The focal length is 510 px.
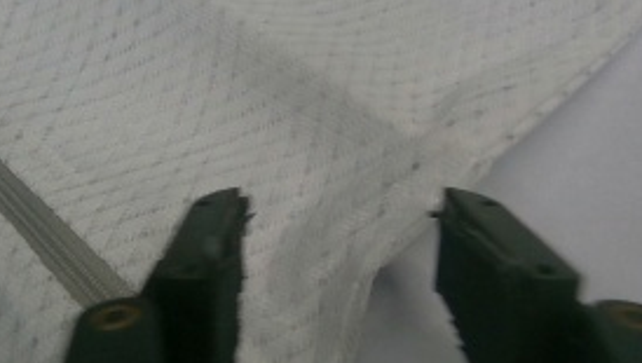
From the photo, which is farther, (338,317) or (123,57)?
(123,57)

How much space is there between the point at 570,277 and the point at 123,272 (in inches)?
3.54

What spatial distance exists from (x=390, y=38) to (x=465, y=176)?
0.194 ft

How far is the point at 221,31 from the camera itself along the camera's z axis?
160 millimetres

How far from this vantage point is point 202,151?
139mm

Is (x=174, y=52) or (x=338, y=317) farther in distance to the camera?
(x=174, y=52)

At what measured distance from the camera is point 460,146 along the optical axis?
13.9 cm

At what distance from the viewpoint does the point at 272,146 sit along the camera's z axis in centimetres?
13.9

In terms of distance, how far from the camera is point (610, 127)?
0.519ft

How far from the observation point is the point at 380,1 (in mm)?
176

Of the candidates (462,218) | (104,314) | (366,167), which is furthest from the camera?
(366,167)

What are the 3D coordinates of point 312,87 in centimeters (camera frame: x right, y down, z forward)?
(-0.2, -2.7, 14.8)

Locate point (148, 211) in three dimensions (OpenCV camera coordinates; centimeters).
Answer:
(-4.3, 0.8, 12.5)

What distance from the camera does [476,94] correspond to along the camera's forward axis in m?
0.154

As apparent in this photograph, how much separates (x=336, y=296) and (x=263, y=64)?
74mm

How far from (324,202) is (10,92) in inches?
3.79

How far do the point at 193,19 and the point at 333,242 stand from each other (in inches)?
3.45

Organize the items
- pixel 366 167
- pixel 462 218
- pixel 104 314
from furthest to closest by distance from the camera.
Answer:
pixel 366 167
pixel 462 218
pixel 104 314

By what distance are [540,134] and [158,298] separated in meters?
0.123

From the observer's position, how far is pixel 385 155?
135mm

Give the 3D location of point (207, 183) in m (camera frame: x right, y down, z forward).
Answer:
(-0.030, 0.001, 0.132)

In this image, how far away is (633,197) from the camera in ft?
0.491

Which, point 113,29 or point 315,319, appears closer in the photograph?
point 315,319
